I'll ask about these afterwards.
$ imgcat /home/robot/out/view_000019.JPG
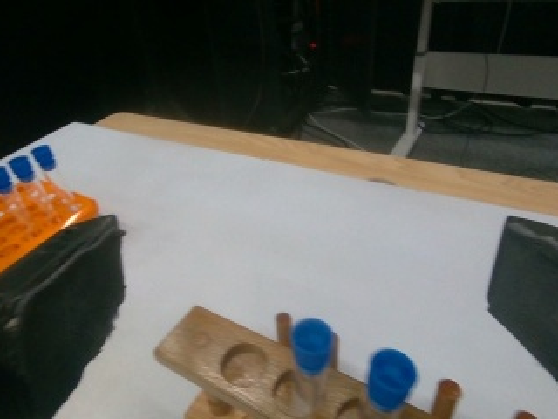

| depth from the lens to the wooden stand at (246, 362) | 19 centimetres |
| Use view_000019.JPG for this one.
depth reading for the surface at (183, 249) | 38 centimetres |
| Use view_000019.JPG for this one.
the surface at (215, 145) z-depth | 59 centimetres |
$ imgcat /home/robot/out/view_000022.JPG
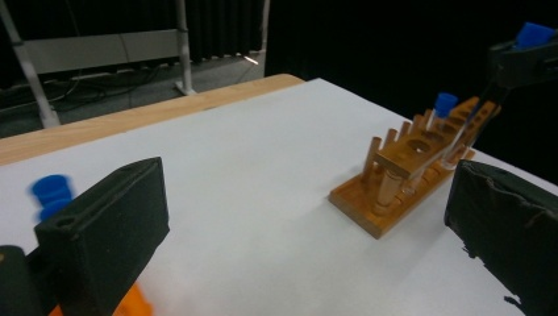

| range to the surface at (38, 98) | 134 centimetres |
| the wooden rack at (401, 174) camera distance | 23 centimetres |
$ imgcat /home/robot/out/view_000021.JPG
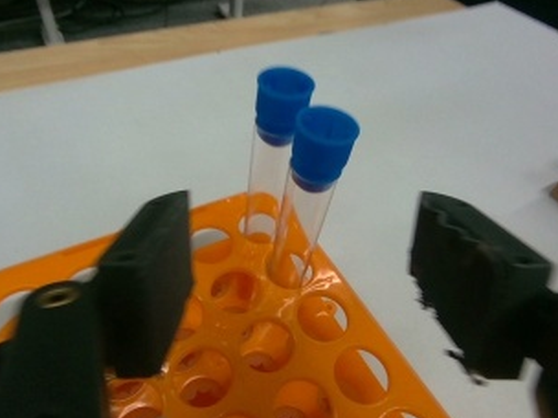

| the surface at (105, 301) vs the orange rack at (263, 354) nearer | the surface at (105, 301) |
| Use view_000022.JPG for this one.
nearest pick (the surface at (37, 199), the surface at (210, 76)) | the surface at (37, 199) |
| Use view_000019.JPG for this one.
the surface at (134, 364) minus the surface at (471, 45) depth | -145 centimetres |
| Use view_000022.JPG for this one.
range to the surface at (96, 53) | 145 centimetres |
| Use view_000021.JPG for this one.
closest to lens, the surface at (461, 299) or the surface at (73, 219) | the surface at (461, 299) |
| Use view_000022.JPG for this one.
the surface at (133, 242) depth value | 7 centimetres |
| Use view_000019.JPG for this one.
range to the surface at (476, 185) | 45 centimetres |
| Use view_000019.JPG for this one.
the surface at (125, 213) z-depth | 44 centimetres |
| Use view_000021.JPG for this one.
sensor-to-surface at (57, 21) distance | 159 centimetres |
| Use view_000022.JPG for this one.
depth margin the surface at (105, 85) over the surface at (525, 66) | 165 centimetres |
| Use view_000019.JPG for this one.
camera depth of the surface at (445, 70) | 157 centimetres |
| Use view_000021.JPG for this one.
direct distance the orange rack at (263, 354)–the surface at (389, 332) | 8 centimetres |
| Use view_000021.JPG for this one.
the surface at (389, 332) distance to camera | 19 centimetres |
